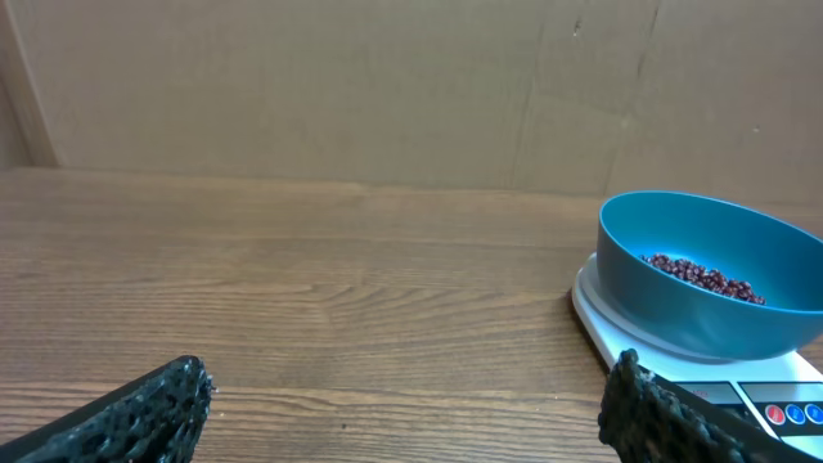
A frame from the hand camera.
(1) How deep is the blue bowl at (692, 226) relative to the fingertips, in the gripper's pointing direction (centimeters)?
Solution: 28 cm
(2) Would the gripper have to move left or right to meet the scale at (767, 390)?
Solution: right
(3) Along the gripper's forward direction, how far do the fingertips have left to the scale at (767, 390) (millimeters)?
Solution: 142 mm
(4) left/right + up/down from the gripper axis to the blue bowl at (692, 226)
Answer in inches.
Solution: right: 10 in, then down: 4 in
